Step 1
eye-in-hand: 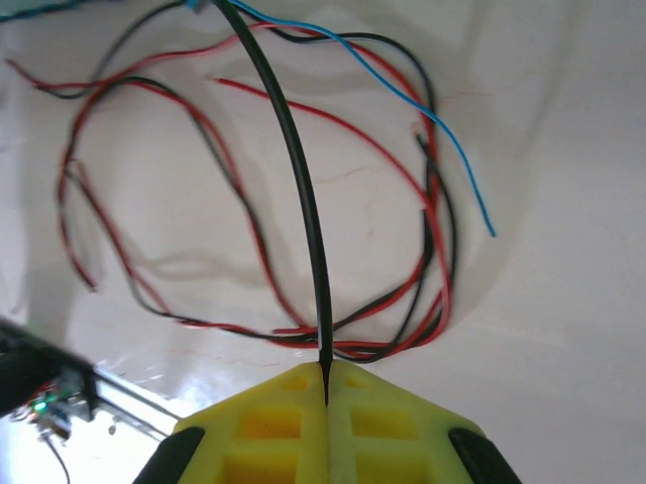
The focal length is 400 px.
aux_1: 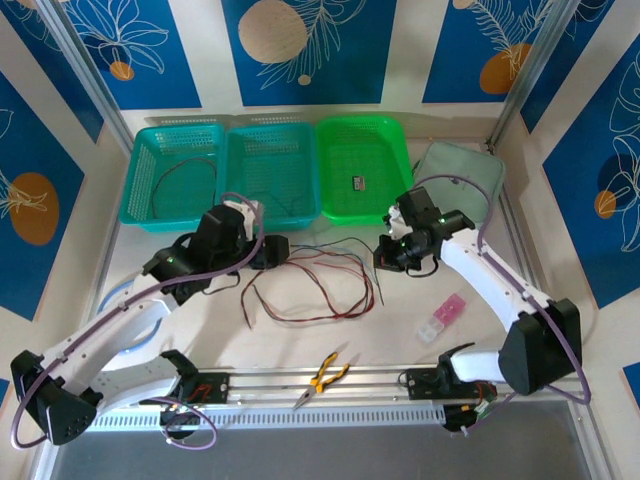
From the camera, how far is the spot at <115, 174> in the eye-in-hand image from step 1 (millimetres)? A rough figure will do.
310
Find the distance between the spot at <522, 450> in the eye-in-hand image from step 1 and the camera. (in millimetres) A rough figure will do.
209
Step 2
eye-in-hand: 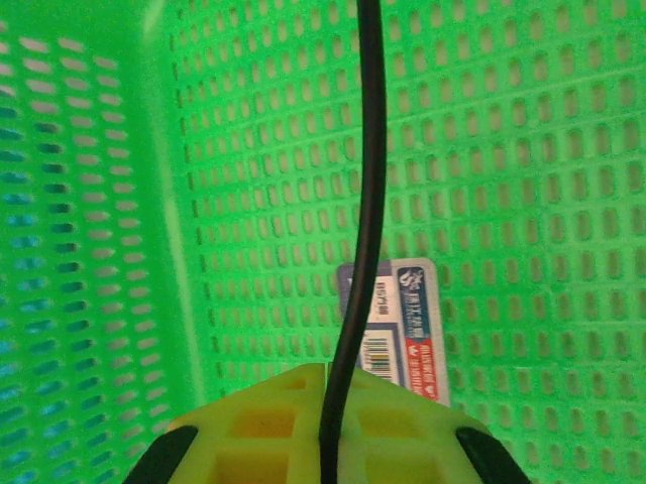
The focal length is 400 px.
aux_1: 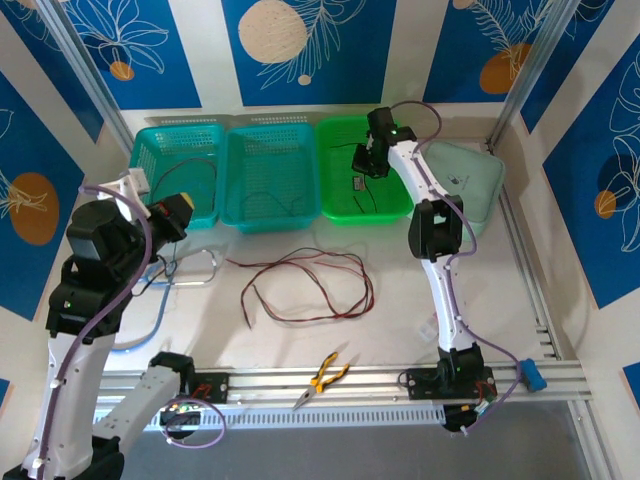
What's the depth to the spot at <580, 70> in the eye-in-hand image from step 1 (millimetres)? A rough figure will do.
156
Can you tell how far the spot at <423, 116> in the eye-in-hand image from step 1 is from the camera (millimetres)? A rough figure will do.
187
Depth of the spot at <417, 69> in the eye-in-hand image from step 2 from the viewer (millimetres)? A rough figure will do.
126
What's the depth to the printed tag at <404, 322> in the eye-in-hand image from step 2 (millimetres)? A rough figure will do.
135
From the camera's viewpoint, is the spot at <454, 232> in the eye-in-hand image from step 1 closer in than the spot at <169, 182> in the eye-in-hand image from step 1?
yes
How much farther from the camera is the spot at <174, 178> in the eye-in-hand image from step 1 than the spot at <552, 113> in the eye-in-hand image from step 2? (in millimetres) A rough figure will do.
167
